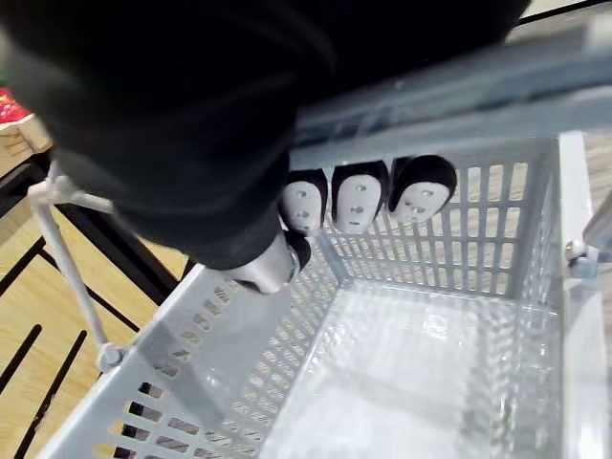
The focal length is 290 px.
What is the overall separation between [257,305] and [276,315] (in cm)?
3.6

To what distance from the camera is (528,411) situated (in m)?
0.20

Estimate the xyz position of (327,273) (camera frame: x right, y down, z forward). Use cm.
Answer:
(3.9, 4.4, 38.8)

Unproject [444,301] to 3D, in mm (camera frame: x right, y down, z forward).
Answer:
(169, 71, 333)

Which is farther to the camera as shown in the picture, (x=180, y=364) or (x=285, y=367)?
(x=285, y=367)

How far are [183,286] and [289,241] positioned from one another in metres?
0.14

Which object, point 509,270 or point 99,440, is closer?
point 99,440

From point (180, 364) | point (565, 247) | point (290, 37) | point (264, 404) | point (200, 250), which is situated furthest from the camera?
point (264, 404)

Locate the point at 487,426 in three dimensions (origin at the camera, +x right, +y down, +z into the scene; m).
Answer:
(0.162, 0.160, 0.245)

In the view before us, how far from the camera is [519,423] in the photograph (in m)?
0.21

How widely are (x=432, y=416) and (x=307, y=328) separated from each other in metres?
0.15

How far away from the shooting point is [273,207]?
74 mm

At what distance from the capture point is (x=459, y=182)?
0.23m

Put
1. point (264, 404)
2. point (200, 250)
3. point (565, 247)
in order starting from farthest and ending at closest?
1. point (264, 404)
2. point (565, 247)
3. point (200, 250)

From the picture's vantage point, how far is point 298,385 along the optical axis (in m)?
0.34

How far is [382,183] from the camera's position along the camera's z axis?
90mm

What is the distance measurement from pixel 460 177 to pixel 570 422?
17.6cm

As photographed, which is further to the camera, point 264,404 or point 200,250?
point 264,404

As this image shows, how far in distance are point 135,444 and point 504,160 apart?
317 millimetres

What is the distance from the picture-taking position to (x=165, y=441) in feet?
0.71

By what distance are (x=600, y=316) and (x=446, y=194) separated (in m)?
0.08

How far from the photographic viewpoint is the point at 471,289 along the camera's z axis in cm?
31.5

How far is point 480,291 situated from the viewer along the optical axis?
31.2 cm
